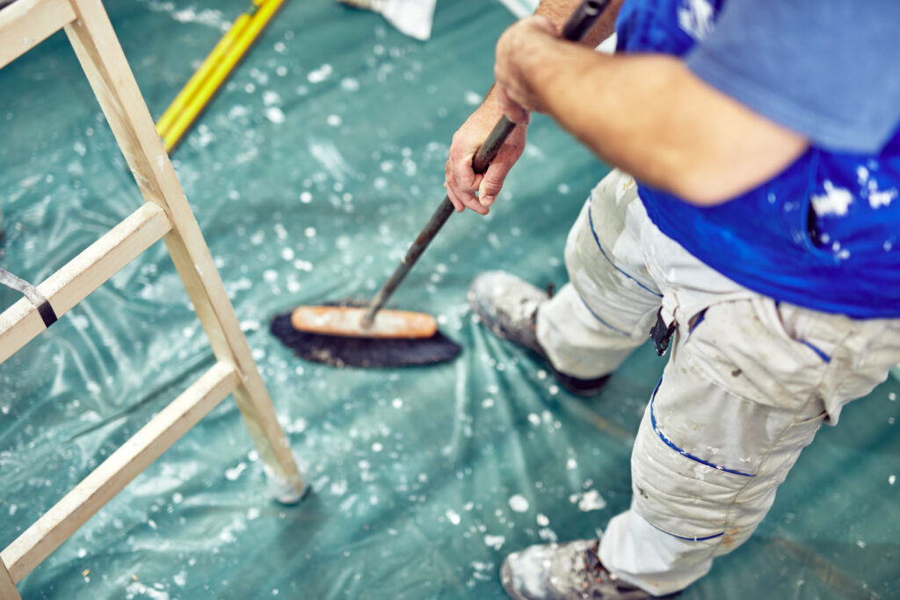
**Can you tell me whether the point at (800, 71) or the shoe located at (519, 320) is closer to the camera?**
The point at (800, 71) is nearer the lens.

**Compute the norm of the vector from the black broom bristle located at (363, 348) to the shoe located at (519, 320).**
It's about 0.29 meters.

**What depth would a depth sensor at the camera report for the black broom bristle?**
That's 1.57 meters.

